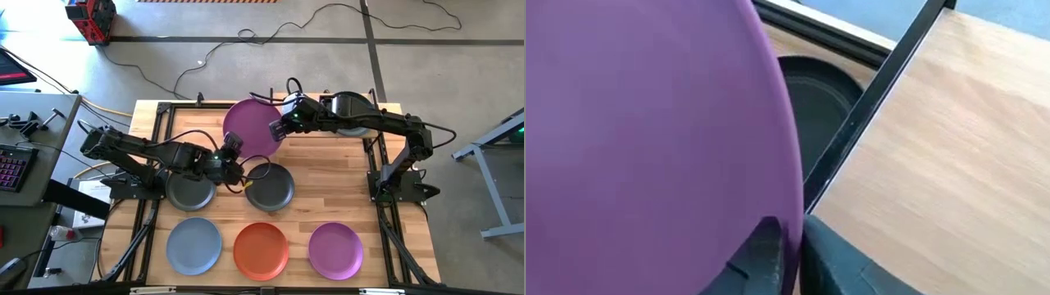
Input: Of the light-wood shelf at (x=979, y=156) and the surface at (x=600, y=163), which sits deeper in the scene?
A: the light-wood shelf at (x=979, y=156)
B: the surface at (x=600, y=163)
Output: A: the light-wood shelf at (x=979, y=156)
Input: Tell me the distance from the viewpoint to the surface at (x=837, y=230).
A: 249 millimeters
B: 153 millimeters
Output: A: 249 millimeters
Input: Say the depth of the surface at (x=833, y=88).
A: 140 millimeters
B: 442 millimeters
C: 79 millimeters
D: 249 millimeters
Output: B: 442 millimeters
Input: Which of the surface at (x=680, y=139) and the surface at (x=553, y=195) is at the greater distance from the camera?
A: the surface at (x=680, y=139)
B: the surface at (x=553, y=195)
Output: B: the surface at (x=553, y=195)
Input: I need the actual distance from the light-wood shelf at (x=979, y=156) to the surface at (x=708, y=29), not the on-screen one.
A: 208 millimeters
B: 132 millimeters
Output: A: 208 millimeters
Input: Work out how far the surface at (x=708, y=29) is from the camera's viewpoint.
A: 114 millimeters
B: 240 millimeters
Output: A: 114 millimeters
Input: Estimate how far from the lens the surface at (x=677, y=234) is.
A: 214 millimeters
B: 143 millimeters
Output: B: 143 millimeters
